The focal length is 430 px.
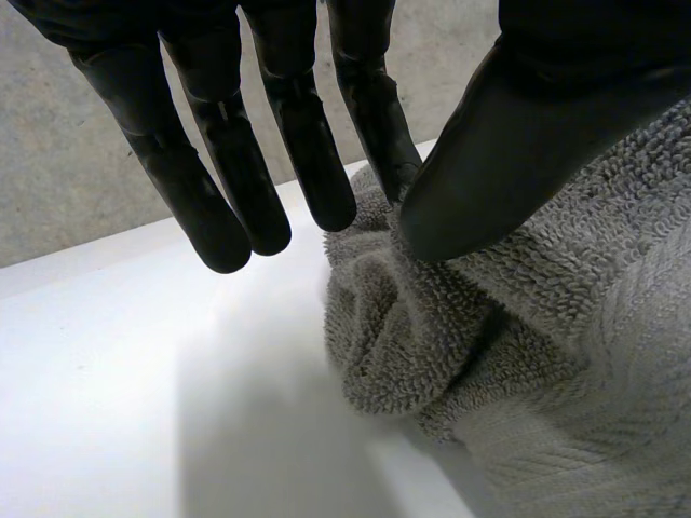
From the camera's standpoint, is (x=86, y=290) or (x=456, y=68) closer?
(x=86, y=290)

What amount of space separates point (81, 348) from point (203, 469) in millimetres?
176

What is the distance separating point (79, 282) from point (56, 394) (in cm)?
21.9

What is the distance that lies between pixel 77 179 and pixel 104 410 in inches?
18.05

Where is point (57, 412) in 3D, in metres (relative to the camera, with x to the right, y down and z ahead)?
(-0.157, 0.082, 0.228)

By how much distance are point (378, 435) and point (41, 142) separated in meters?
0.59

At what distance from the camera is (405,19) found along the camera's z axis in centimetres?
64.9

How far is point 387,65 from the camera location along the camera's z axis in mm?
664

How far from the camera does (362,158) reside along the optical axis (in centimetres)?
70.1

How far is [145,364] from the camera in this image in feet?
0.83

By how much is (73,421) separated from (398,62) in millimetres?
645

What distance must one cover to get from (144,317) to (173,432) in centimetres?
14.4

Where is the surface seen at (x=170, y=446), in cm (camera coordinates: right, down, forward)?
(-7.8, 8.1, 18.6)

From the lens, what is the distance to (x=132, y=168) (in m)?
0.58

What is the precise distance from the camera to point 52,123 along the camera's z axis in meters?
0.54

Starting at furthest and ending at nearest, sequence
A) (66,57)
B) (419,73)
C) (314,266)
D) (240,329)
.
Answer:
(419,73) → (66,57) → (314,266) → (240,329)

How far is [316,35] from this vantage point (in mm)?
613

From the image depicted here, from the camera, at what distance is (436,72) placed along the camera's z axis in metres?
0.70

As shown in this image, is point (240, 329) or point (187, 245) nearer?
point (240, 329)

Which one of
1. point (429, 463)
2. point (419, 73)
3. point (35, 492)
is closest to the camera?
point (429, 463)

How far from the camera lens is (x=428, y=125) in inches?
28.51

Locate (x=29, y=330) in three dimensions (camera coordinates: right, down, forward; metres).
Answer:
(-0.257, 0.055, 0.340)

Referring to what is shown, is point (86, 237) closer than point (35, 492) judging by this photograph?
No
